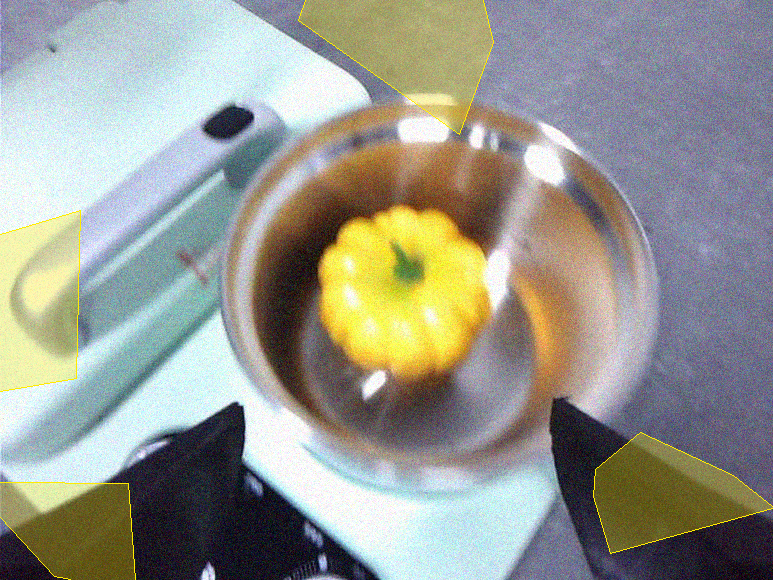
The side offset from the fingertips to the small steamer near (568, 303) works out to seven centimetres to the right.
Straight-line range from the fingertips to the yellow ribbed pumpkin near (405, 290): eleven centimetres.
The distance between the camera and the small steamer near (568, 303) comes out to twenty-four centimetres.
